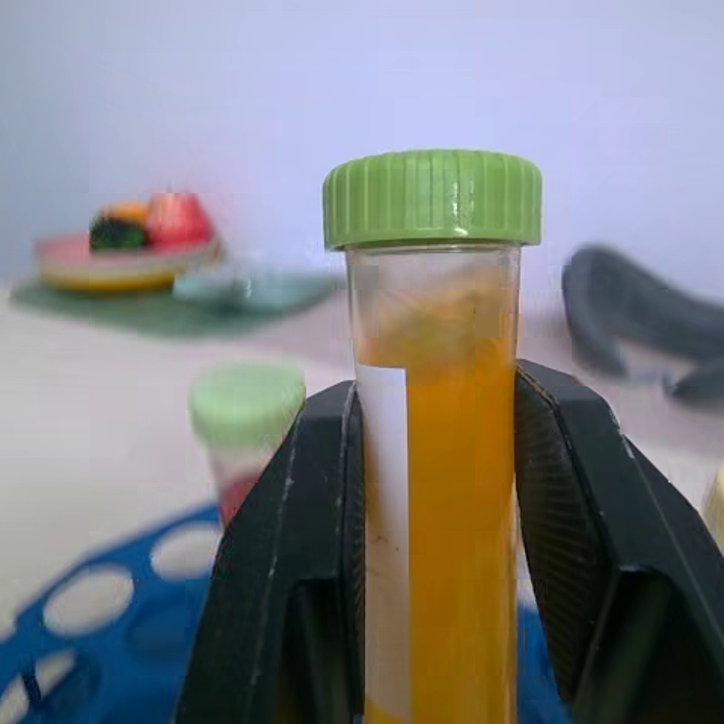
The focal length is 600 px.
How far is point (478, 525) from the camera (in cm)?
8.7
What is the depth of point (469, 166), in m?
0.078
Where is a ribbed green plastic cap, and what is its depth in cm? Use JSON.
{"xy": [432, 198], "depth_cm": 7.8}
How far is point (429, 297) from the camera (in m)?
0.081
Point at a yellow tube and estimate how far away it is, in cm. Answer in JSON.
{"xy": [442, 500], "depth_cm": 8.5}
